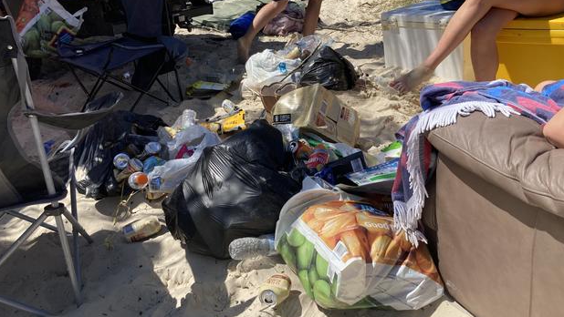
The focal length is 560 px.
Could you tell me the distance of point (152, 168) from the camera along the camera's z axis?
3.15 meters

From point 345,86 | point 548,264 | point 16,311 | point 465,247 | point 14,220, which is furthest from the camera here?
point 345,86

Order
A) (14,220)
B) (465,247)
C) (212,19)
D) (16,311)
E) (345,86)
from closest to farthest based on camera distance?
(465,247) → (16,311) → (14,220) → (345,86) → (212,19)

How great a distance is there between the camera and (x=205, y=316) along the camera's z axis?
2202mm

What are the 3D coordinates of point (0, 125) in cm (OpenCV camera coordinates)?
(-107, -13, 212)

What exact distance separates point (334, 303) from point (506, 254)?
0.61 metres

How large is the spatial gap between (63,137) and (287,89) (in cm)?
156

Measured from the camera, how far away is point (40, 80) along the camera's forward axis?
5.39 metres

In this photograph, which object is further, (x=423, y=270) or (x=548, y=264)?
(x=423, y=270)

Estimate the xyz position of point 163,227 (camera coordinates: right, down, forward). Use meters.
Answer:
(-0.61, 0.36, 2.88)

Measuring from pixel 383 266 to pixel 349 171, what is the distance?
0.84 meters

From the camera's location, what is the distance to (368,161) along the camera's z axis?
2.96 metres

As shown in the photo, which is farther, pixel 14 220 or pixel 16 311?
pixel 14 220

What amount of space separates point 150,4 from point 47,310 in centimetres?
292

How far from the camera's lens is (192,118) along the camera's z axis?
3.75 meters

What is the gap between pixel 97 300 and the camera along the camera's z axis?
2349 mm

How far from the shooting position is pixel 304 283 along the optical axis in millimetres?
2132

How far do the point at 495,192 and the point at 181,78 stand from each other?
3845mm

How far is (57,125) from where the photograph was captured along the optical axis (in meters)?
2.19

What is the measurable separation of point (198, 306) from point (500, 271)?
1.16 m

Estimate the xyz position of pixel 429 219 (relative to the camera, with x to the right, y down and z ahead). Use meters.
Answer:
(0.55, 0.23, 2.08)

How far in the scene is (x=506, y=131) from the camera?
173 cm

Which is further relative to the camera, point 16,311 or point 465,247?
point 16,311
